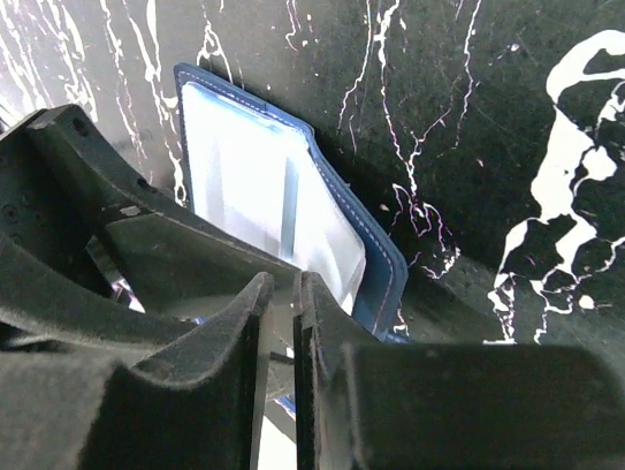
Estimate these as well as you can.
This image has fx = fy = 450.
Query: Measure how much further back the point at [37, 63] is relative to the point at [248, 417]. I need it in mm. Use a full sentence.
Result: The camera's distance to the point at [37, 63] is greater than its distance to the point at [248, 417] by 262mm.
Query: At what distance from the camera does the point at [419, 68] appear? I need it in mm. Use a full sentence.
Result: In camera coordinates, the point at [419, 68] has a depth of 134mm.
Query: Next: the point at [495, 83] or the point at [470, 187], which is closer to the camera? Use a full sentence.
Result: Comparing the point at [495, 83] and the point at [470, 187], the smaller distance from the camera belongs to the point at [495, 83].
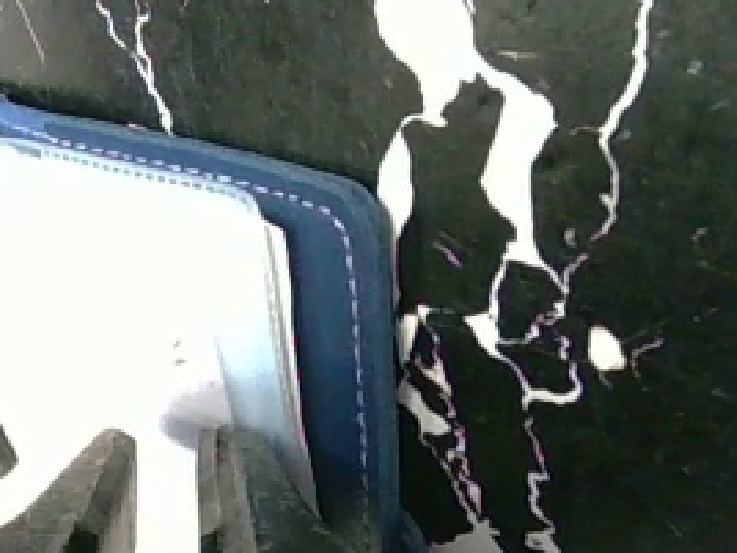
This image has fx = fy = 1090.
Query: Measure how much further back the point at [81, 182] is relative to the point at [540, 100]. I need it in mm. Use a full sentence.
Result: The camera's distance to the point at [81, 182] is greater than its distance to the point at [540, 100] by 42mm.
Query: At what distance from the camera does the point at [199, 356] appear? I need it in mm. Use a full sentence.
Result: In camera coordinates, the point at [199, 356] has a depth of 140mm.
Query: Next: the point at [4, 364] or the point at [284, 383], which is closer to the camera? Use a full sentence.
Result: Comparing the point at [4, 364] and the point at [284, 383], the smaller distance from the camera belongs to the point at [284, 383].
